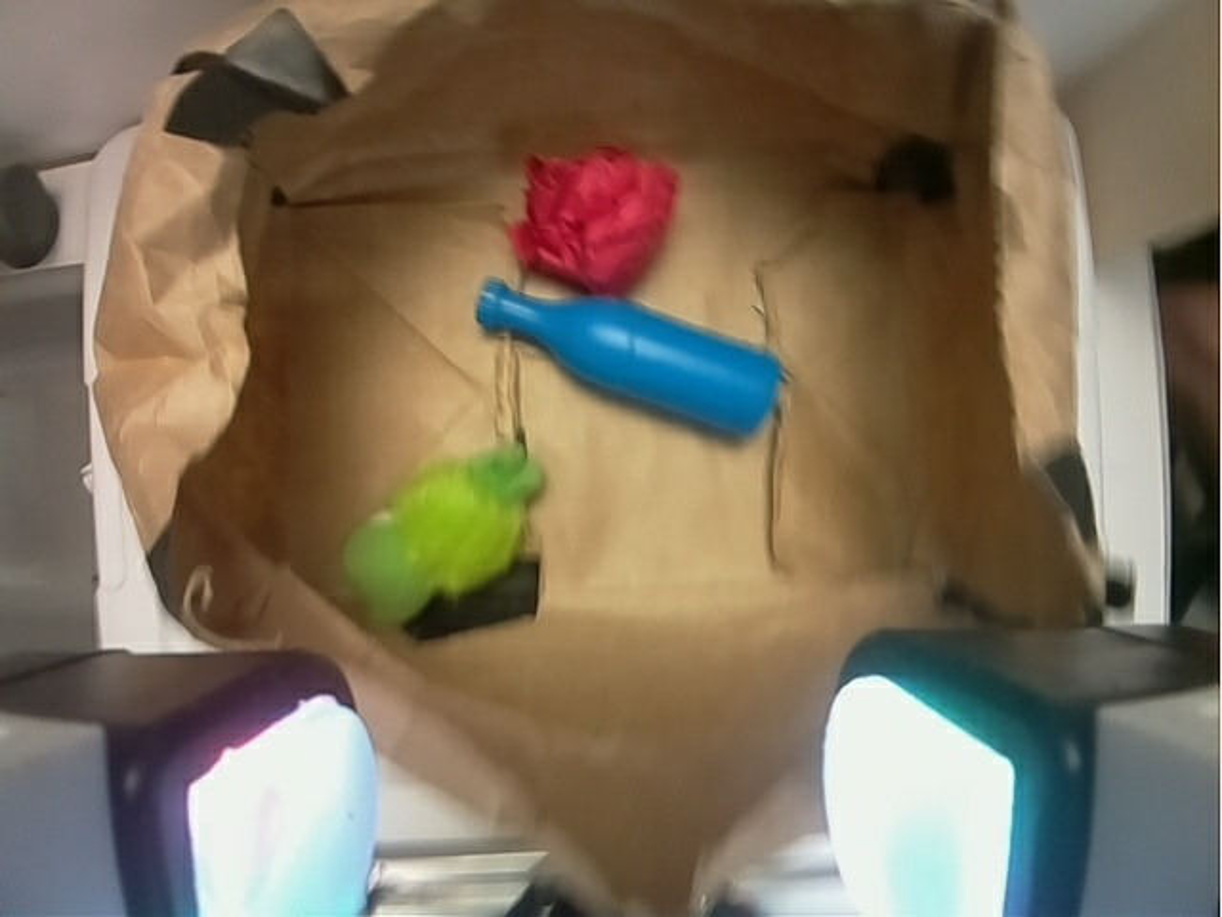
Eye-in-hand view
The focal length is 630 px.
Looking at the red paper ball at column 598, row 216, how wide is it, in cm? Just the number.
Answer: 5.0
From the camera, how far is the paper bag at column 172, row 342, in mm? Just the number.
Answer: 139
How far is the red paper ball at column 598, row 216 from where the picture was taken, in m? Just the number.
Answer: 0.209
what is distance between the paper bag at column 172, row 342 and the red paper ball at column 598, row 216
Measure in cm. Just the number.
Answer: 13.3
